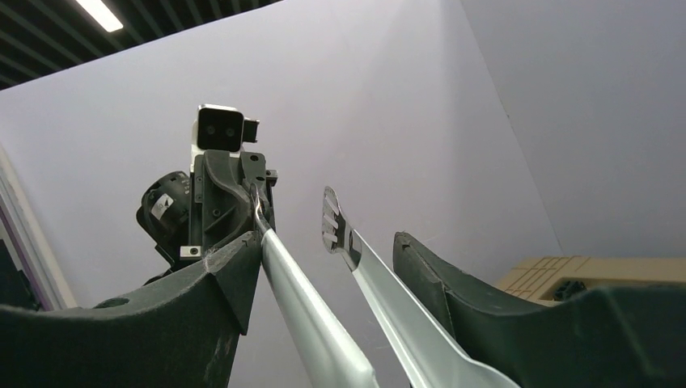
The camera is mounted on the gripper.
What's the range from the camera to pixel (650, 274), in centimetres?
About 50.2 cm
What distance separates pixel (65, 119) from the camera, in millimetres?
About 695 mm
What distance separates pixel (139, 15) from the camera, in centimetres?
About 224.7 cm
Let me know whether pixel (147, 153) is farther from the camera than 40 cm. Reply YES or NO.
YES
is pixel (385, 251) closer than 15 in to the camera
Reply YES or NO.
NO
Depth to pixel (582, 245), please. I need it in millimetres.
About 774 mm
